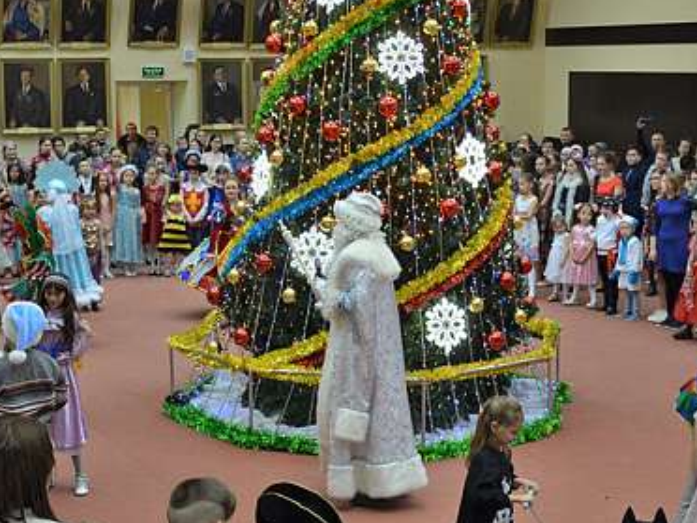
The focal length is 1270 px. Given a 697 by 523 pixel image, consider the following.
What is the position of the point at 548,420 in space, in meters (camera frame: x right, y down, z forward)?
(1.52, 1.22, 9.85)

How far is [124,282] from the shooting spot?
17.3m

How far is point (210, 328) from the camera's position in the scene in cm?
1058

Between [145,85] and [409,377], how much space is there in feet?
53.5

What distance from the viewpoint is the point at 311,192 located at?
30.9ft

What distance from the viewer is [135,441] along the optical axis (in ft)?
31.2

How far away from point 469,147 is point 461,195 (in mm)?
391

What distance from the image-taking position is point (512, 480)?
5380mm

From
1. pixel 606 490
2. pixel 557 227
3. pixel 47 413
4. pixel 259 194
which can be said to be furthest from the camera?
pixel 557 227

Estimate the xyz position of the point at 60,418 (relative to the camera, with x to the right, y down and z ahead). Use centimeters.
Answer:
(-184, 101, 809)

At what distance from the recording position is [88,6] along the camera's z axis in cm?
2291

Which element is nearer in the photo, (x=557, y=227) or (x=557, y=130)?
(x=557, y=227)

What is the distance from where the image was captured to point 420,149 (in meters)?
9.58

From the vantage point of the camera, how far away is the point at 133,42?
77.0 feet

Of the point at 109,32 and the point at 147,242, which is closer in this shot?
the point at 147,242

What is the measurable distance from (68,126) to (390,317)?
1647 cm

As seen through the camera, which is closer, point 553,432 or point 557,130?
point 553,432

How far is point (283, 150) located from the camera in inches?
380

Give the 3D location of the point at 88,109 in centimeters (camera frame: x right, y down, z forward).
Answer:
(-480, -281, 2321)

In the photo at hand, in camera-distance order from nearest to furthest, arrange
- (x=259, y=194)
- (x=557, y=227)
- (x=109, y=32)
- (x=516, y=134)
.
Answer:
(x=259, y=194) → (x=557, y=227) → (x=109, y=32) → (x=516, y=134)

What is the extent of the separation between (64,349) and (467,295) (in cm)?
324

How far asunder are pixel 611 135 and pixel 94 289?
13.7 meters

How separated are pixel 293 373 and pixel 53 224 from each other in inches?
228
